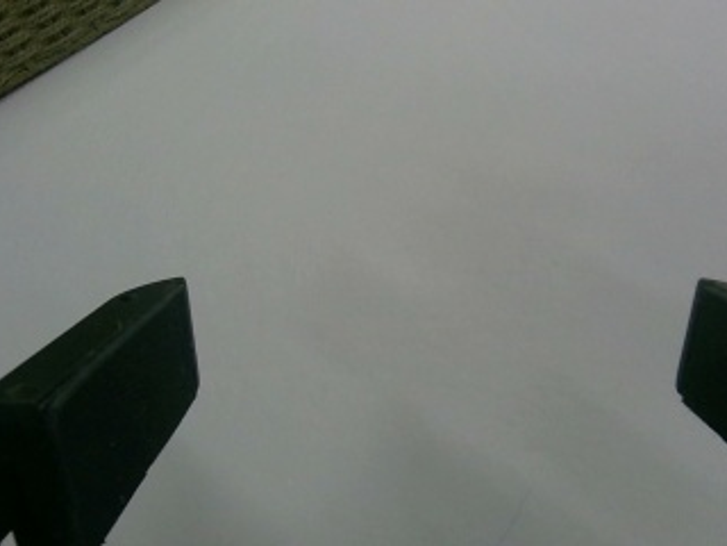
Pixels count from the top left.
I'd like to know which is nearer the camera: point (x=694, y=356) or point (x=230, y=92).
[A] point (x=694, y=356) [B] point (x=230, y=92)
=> A
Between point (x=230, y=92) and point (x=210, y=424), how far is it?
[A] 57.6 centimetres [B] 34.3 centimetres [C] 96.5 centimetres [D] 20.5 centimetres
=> D
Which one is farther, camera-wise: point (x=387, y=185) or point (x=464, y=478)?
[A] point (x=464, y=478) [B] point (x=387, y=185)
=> B
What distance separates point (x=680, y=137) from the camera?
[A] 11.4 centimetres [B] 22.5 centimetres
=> B
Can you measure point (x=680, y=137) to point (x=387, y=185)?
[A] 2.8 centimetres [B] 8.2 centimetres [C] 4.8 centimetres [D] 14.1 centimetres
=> D
